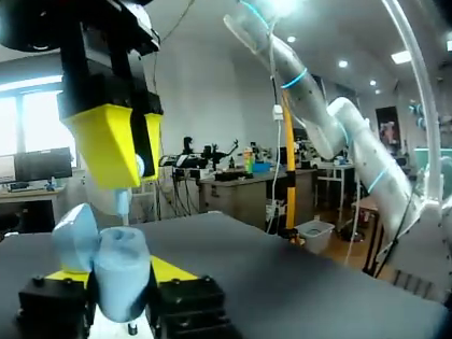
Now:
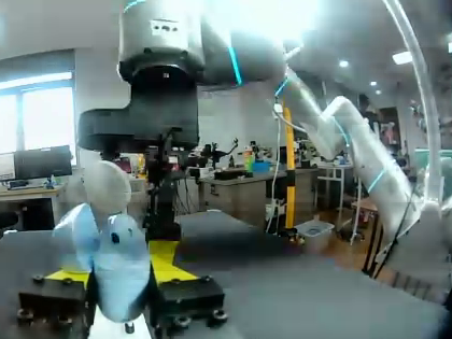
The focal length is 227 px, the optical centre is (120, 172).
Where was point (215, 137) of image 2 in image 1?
[215, 138]
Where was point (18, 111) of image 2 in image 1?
[18, 113]
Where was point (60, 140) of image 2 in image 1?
[60, 143]
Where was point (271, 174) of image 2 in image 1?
[272, 175]
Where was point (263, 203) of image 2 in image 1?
[263, 204]
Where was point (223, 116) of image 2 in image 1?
[223, 117]
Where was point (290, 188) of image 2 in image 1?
[290, 189]
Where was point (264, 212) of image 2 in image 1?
[264, 213]
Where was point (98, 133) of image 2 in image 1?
moved
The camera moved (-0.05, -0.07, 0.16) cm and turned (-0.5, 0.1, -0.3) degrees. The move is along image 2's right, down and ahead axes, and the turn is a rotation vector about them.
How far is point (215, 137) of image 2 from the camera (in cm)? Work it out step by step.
Match in image 1: (215, 138)
Lens distortion: too large to triangulate
Depth by eye ≈ 276.6 cm
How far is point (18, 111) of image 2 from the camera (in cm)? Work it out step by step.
Match in image 1: (18, 113)
Lens distortion: too large to triangulate
Depth by eye ≈ 273.3 cm
